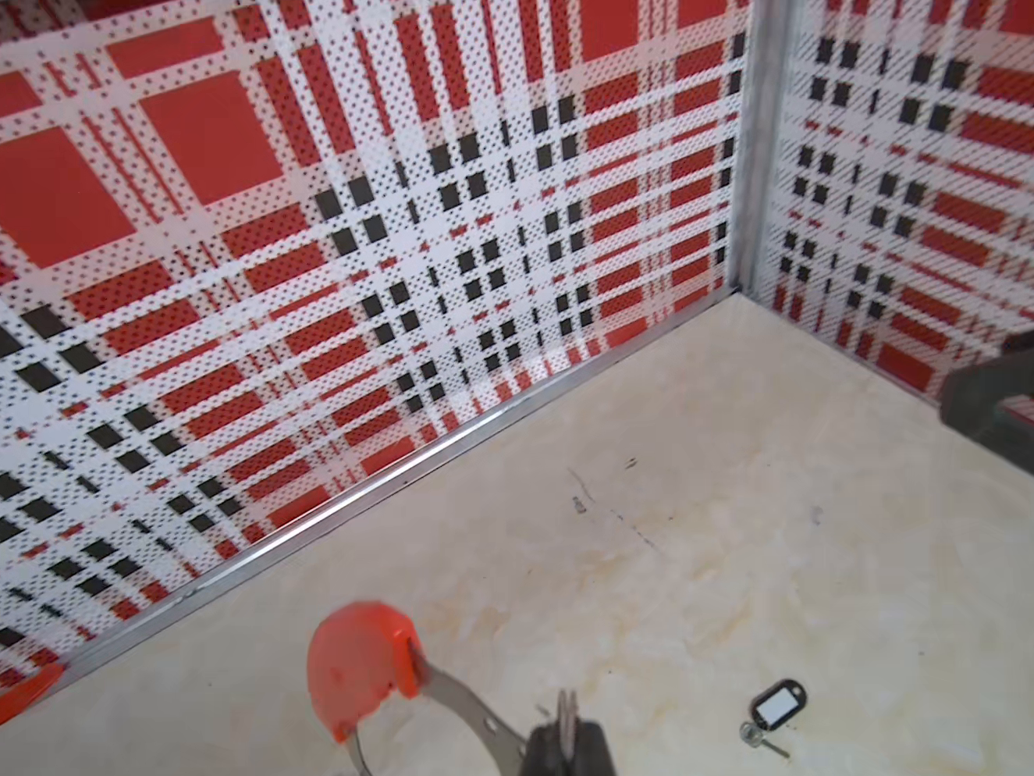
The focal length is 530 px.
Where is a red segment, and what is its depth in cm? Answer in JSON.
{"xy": [58, 212], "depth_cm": 36.8}
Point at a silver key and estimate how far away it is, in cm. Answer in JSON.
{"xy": [755, 739], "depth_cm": 40.2}
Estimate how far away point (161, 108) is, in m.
0.36
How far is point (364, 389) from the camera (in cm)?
59.7
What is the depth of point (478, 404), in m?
0.69
